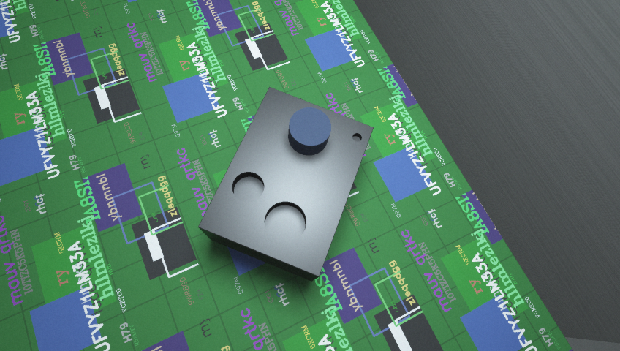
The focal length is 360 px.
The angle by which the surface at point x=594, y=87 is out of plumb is 0 deg.
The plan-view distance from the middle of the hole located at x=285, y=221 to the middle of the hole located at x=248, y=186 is 5.4 centimetres.
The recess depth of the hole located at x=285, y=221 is 1.6 centimetres.
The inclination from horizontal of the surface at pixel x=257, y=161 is 0 deg.
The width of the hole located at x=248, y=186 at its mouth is 3.3 centimetres.
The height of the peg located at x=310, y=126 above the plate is 2.6 centimetres.
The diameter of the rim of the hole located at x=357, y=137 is 1.1 centimetres.
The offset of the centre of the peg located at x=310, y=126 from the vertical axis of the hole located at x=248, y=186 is 8.7 centimetres.
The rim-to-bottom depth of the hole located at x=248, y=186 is 1.6 centimetres.
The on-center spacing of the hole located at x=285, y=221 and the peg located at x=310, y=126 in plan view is 9.9 centimetres.
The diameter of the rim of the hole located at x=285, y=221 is 4.3 centimetres.
